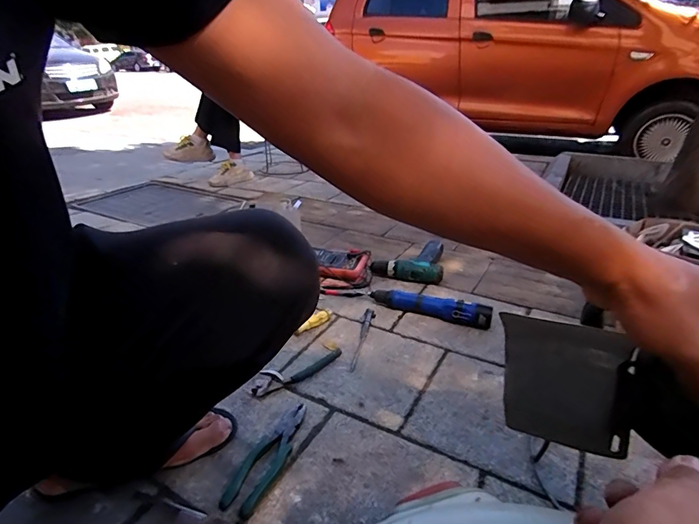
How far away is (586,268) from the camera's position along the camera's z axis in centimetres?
32.4

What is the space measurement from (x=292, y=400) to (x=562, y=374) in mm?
456

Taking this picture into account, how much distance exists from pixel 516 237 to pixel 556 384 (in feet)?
0.596

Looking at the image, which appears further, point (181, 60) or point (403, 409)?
point (403, 409)

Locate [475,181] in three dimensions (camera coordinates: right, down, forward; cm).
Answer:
(8.9, -5.8, 30.3)

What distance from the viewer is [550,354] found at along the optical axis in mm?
401

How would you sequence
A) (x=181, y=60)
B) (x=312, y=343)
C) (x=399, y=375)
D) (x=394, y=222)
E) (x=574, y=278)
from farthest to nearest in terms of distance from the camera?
(x=394, y=222), (x=312, y=343), (x=399, y=375), (x=574, y=278), (x=181, y=60)

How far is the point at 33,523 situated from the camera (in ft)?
1.719

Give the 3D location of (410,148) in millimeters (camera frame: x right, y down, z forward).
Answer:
(42, -78, 291)

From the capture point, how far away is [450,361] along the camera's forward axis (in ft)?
2.687

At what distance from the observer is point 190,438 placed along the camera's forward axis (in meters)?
0.604

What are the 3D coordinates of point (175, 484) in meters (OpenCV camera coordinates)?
(-0.242, 0.310, 0.580)

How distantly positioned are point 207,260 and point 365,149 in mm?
173

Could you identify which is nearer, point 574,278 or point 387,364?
point 574,278

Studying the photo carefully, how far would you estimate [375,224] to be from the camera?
1550 mm

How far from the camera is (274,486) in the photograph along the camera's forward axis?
580 mm

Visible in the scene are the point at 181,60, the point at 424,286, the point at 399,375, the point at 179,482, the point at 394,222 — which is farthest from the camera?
the point at 394,222

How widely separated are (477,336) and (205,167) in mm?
1794

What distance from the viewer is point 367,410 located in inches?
27.84

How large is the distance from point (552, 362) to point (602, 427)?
0.286 ft

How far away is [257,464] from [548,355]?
435 millimetres

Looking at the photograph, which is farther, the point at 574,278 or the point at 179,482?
the point at 179,482

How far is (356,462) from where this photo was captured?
618 mm
